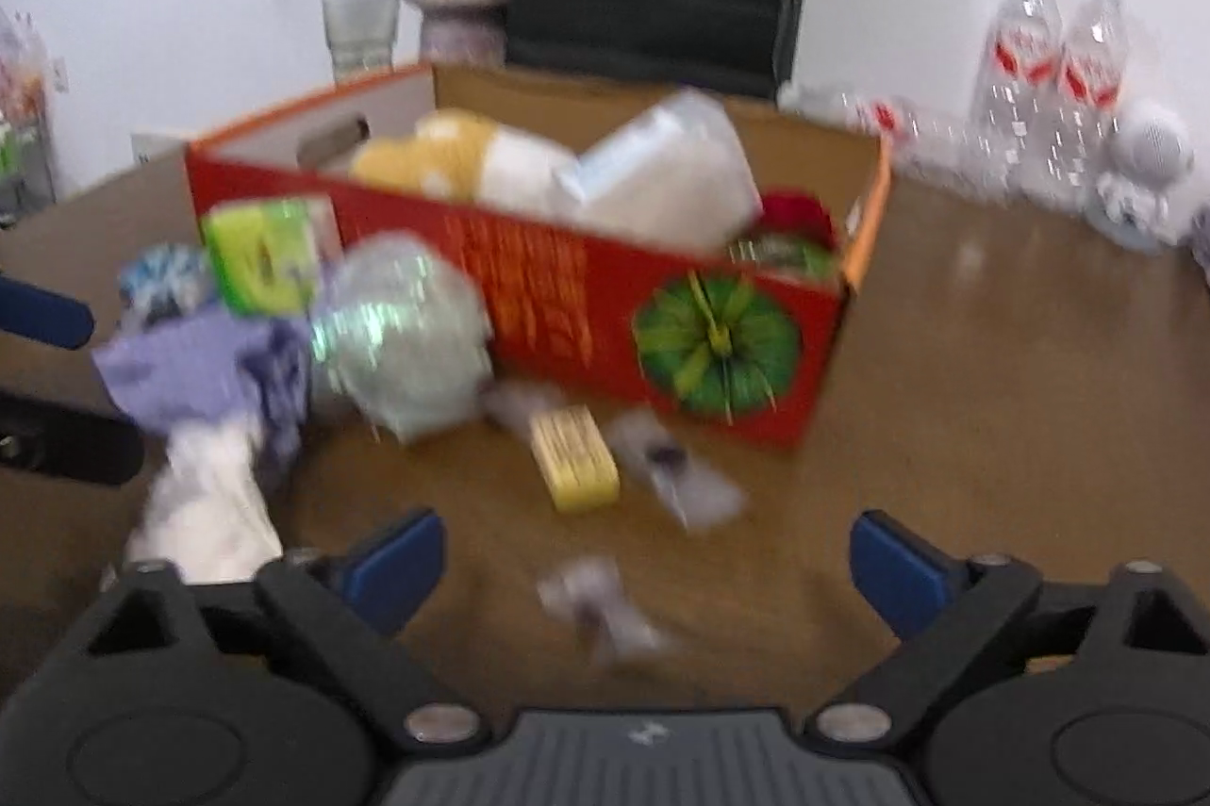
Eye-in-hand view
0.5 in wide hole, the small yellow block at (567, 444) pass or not No
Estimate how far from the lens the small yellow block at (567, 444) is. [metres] 0.233 m
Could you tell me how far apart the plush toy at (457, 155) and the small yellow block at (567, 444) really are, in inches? 8.1 in
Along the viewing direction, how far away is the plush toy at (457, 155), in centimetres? 36.2 cm
